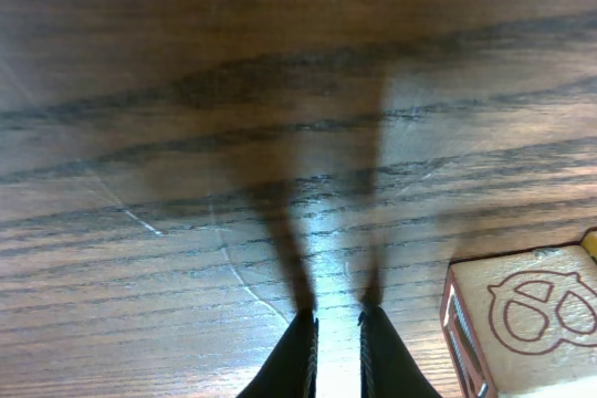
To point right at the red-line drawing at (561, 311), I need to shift 4.6 centimetres to the right and 2.2 centimetres up.
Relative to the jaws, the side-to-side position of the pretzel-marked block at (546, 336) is 4.1 centimetres to the right.
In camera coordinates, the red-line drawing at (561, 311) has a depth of 7.0 centimetres.
